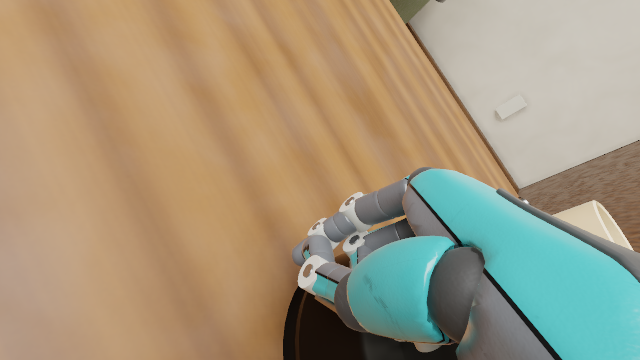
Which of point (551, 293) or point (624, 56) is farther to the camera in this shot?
point (624, 56)

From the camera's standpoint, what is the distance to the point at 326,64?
10.49 inches

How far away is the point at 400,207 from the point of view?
94mm

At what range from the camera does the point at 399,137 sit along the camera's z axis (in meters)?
0.290

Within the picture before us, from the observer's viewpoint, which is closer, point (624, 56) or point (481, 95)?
point (624, 56)

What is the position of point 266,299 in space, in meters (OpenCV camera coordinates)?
(-0.023, 0.052, 0.139)

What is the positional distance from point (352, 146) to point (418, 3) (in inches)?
124.13

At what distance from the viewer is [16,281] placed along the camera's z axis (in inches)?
3.67

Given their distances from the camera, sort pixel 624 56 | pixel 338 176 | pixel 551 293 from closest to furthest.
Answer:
pixel 551 293
pixel 338 176
pixel 624 56

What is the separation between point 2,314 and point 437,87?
0.449 m

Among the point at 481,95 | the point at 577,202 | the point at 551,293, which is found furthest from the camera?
the point at 481,95

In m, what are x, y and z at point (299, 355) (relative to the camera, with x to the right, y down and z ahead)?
(-0.008, 0.069, 0.125)

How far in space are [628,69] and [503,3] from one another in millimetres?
1071

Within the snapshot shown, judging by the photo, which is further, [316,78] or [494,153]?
[494,153]

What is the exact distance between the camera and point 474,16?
290.1 cm

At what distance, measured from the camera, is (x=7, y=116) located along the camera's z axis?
0.361 ft

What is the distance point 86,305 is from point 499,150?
349.6 cm

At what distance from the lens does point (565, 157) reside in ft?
9.114

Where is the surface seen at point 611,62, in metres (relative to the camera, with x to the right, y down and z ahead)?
(2.238, -0.902, 2.444)

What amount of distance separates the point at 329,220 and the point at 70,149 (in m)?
0.099

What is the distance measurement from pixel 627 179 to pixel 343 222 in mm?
2575

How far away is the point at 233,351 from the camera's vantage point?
0.122m

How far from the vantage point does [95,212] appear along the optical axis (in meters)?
0.114
